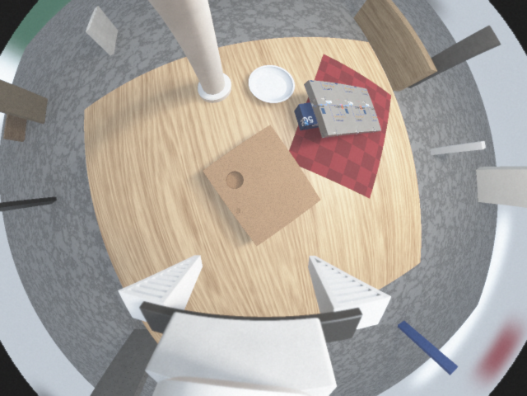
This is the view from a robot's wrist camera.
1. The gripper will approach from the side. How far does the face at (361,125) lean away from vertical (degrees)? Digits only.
73
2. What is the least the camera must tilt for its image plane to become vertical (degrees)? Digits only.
83
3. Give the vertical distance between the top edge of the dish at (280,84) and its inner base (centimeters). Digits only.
1.5
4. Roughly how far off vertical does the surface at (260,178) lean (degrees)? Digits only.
90
